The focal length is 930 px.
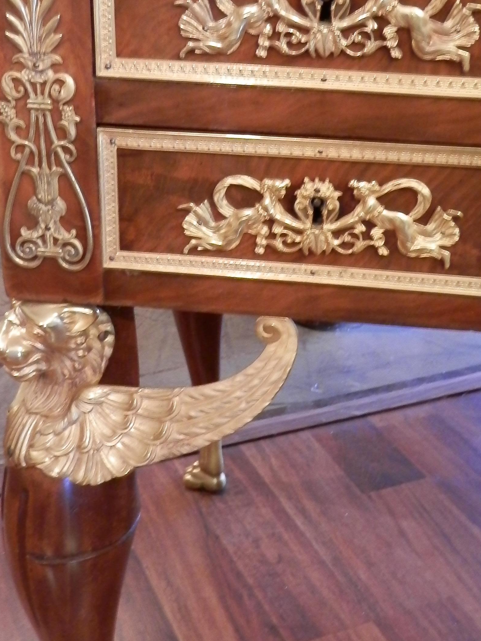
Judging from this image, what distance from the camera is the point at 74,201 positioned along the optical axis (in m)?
0.57

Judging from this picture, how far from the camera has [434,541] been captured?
114 cm

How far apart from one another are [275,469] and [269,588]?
0.22m

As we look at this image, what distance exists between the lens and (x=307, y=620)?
1.02 meters

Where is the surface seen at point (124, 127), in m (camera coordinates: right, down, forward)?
(-0.07, -0.12, 0.55)

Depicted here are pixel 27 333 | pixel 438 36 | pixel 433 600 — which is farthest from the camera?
pixel 433 600

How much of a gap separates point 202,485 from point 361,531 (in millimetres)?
211

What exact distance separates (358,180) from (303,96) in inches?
2.5

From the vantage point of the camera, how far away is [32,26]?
0.52 m

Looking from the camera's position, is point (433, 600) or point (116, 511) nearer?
point (116, 511)

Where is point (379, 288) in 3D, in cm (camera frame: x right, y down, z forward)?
(9, -2, 58)

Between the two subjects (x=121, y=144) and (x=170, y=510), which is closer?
(x=121, y=144)

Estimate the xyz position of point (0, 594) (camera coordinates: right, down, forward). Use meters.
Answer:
(-0.26, 0.30, 1.05)

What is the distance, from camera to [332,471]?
1.26 metres

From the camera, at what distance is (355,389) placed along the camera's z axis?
148cm

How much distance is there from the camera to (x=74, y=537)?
0.65 metres

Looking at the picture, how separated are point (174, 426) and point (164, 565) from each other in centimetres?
51

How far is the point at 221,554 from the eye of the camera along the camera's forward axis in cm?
112

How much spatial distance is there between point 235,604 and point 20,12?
28.6 inches

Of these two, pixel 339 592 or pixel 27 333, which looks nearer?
pixel 27 333

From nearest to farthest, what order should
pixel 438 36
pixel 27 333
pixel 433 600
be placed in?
1. pixel 438 36
2. pixel 27 333
3. pixel 433 600

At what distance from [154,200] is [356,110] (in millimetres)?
137

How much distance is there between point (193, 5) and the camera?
0.51 meters
